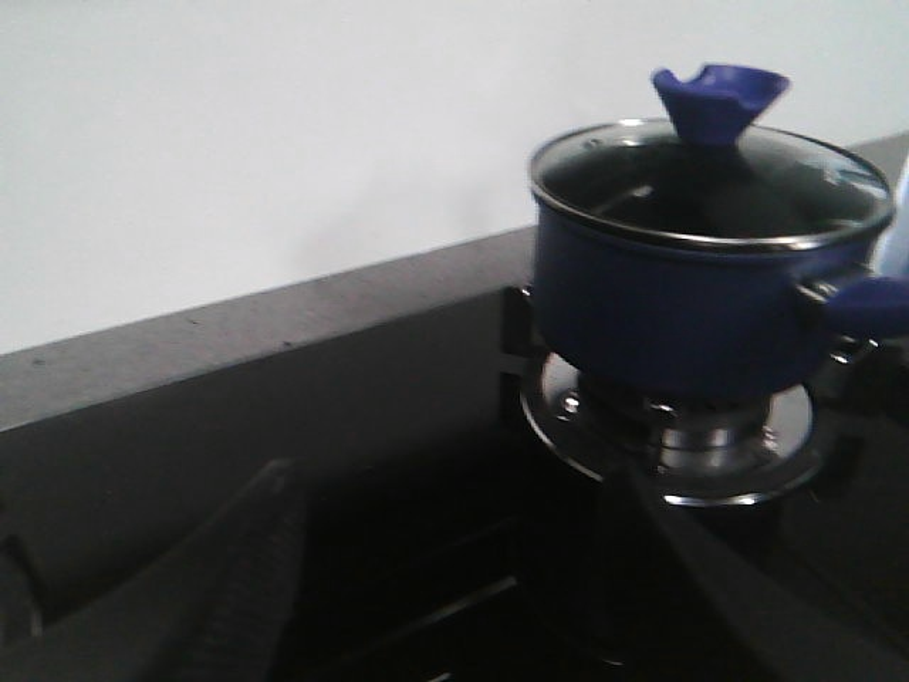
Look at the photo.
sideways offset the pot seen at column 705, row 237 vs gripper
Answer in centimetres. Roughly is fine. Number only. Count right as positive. +10
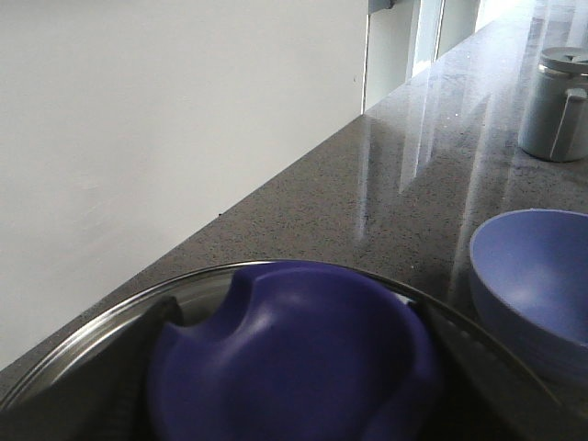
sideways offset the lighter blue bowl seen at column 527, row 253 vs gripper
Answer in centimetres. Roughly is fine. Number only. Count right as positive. +20
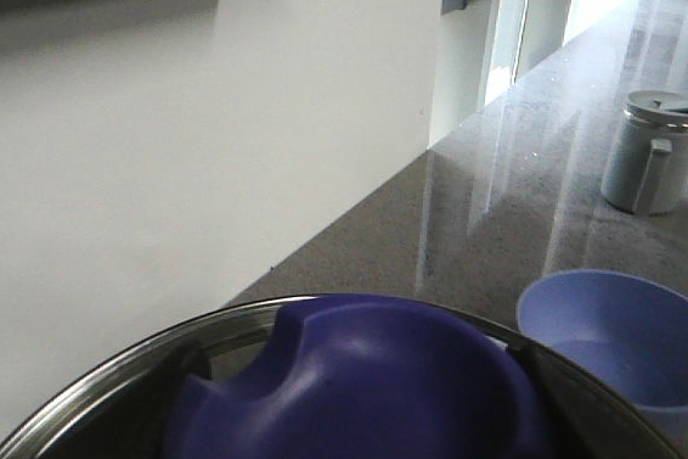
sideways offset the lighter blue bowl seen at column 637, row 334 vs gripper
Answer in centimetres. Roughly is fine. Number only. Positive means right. +23
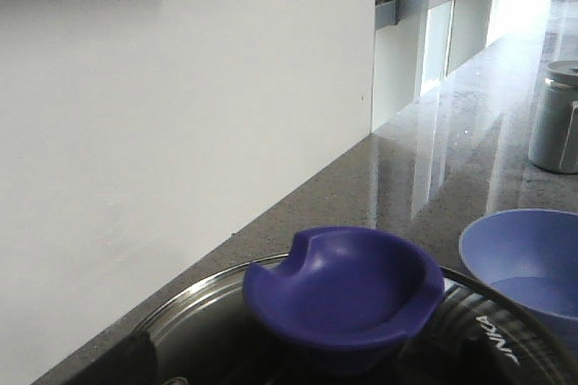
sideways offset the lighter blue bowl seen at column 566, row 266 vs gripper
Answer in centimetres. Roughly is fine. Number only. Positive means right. +23
